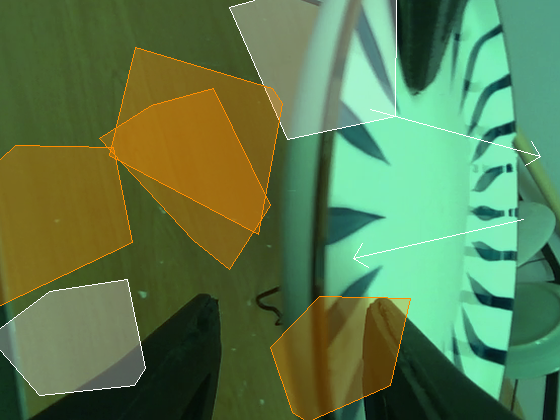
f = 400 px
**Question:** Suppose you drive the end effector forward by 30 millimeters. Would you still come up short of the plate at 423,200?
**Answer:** Yep.

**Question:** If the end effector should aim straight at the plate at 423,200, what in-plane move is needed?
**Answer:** 43 millimeters to the right, 3 millimeters up.

